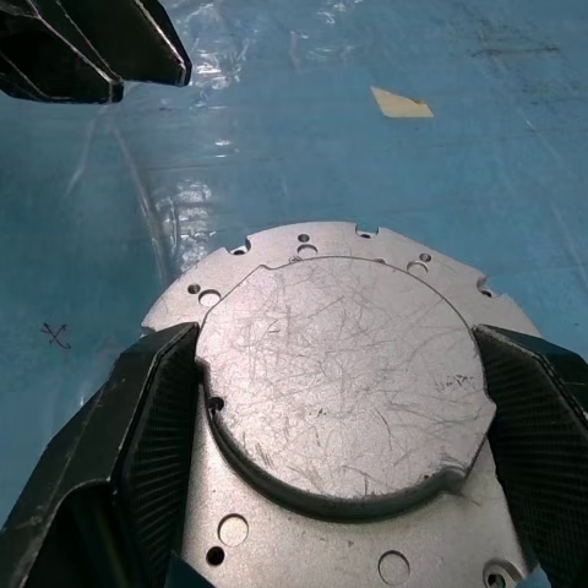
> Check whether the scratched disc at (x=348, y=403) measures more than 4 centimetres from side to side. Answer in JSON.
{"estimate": true}
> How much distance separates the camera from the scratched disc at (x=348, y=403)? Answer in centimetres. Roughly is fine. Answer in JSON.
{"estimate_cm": 9}
